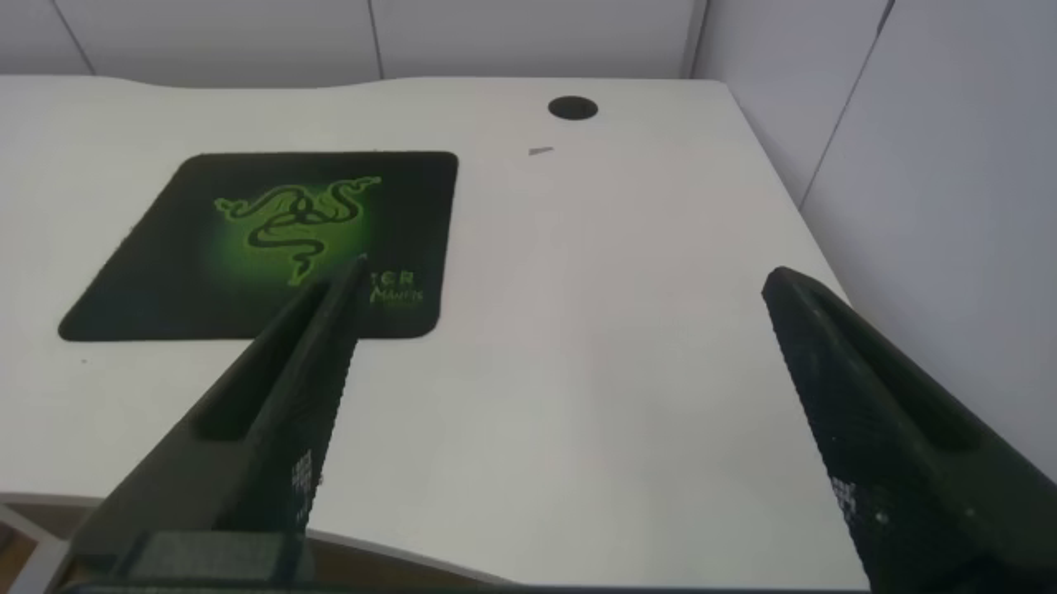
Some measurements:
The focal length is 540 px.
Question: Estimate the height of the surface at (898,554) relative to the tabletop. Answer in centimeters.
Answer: About 21.5 cm

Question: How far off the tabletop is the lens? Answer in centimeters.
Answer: About 30.0 cm

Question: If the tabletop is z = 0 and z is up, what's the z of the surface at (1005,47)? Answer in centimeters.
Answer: About 17.7 cm

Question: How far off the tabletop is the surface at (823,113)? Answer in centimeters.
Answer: About 6.7 cm

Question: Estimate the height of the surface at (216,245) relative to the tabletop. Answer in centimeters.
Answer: About 0.0 cm

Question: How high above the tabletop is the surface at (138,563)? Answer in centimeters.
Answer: About 23.6 cm

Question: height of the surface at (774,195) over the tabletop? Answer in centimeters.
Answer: About 0.0 cm

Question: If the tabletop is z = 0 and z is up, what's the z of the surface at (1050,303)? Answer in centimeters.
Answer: About 8.7 cm

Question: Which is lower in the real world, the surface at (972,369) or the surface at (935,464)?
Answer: The surface at (972,369)

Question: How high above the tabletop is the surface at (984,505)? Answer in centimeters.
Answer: About 23.2 cm

